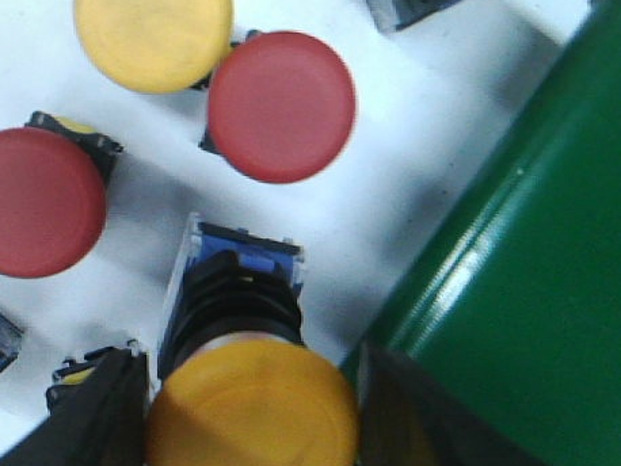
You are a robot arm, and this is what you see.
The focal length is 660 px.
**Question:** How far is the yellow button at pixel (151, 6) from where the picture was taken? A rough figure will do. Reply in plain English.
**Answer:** 0.16 m or so.

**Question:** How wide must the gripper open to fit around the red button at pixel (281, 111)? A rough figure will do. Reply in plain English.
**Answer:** Best guess: 0.04 m.

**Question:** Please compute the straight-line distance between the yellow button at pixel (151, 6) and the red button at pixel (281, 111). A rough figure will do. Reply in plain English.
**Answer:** They're about 0.04 m apart.

